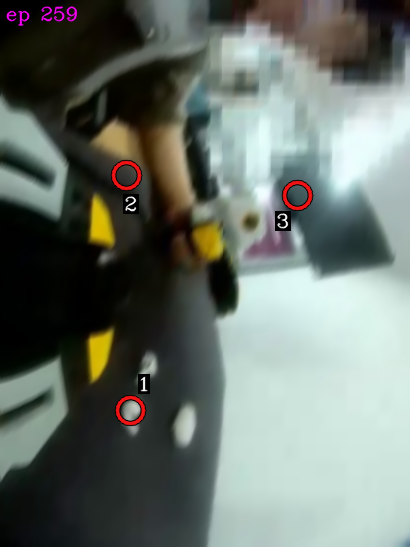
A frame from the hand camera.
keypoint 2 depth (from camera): 9 inches
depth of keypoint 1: 5 inches
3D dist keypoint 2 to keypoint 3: 31 inches
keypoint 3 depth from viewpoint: 31 inches
